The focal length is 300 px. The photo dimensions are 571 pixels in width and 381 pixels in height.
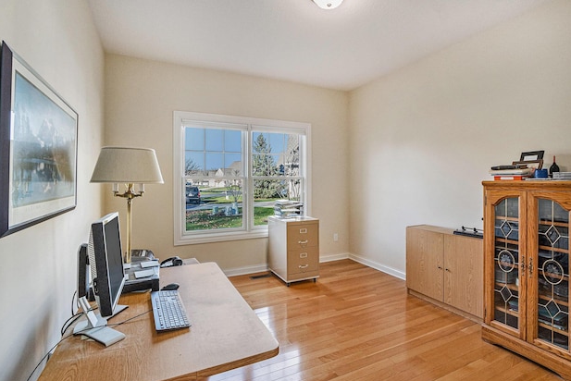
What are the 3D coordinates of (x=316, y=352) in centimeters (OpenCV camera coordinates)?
(23, 120, 219)

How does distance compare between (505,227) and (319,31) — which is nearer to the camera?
(505,227)

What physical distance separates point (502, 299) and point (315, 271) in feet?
6.34

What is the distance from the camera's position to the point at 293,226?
3602mm

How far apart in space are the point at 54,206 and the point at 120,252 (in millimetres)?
391

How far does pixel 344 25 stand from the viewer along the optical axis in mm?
2737

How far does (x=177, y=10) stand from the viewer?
250 cm

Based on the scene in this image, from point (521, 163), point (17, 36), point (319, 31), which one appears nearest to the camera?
point (17, 36)

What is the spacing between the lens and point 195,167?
12.5 feet

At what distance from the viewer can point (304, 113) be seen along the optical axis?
4385 mm

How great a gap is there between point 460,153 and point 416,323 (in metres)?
1.77

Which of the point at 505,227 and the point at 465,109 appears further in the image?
the point at 465,109

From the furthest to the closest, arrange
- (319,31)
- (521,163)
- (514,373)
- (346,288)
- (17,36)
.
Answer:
(346,288)
(319,31)
(521,163)
(514,373)
(17,36)

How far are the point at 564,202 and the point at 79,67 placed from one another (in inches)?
135

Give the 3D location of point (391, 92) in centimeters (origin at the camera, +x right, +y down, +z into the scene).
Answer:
(141, -130, 395)

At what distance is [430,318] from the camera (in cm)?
272

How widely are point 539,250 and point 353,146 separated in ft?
9.46

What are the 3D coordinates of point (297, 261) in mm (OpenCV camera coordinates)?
(148, 867, 3632)

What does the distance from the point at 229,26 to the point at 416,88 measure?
228 centimetres

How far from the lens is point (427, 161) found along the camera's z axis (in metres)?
3.48

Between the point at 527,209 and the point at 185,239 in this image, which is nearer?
the point at 527,209

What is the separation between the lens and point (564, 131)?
91.8 inches

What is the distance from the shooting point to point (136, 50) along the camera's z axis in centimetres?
325
